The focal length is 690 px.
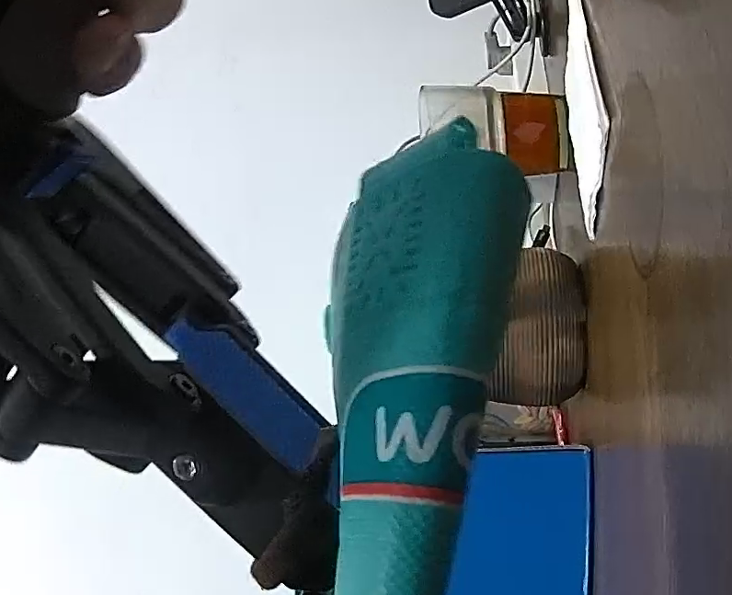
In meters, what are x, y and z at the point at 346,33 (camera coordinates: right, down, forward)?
(-0.027, -0.375, 0.916)

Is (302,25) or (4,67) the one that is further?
(302,25)

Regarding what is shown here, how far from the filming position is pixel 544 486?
0.364 metres

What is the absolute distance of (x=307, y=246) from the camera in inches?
33.52

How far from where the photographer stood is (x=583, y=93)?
12.65 inches

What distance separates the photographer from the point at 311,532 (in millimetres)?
116

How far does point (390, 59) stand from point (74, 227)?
0.810 metres

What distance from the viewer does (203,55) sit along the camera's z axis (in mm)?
953

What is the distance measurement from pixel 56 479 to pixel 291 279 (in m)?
0.421

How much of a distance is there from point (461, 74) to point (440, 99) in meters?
0.416

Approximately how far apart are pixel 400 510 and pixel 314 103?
0.866 meters

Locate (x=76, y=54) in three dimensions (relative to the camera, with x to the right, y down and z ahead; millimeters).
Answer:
(-59, -53, 128)

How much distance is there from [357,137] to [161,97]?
30.9 cm

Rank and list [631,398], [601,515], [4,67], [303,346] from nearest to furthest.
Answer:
[4,67], [631,398], [601,515], [303,346]

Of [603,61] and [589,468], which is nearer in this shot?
[603,61]

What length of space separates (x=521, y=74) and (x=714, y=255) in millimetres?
466

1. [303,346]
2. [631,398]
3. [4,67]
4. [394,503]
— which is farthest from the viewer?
[303,346]

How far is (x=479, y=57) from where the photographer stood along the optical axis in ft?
2.858

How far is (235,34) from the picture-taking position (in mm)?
951

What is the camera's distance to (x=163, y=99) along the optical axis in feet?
3.112

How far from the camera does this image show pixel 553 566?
1.145ft

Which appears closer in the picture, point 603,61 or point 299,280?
point 603,61

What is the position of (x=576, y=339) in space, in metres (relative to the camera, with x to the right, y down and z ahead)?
(0.125, 0.023, 0.396)
